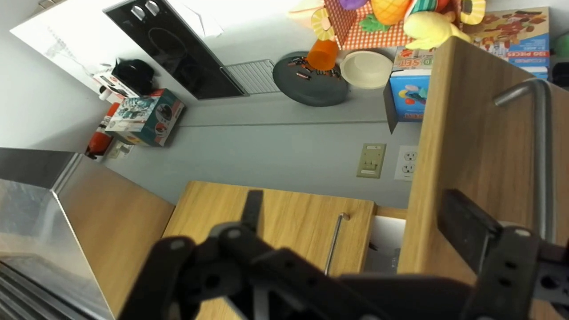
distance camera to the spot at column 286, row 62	105.2 centimetres
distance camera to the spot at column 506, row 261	9.3 centimetres
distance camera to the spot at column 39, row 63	155.7 centimetres
